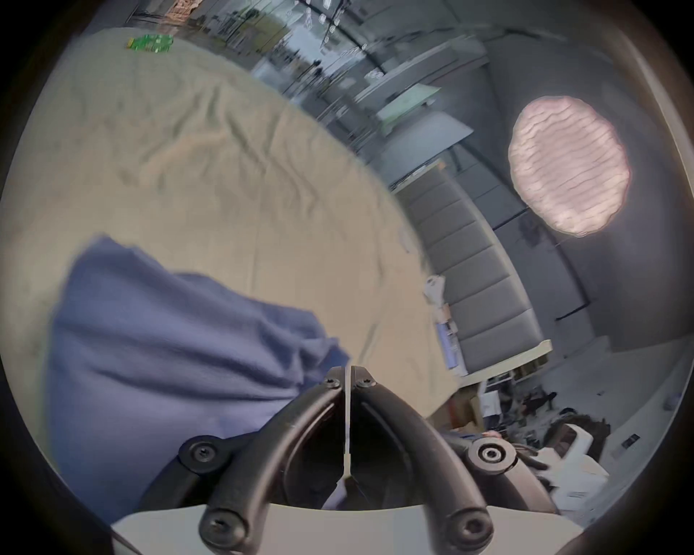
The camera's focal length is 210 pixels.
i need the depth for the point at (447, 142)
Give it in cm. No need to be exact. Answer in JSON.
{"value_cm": 224}
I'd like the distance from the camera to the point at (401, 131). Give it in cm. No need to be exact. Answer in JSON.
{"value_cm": 307}
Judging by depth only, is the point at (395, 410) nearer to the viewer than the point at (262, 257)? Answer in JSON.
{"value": true}
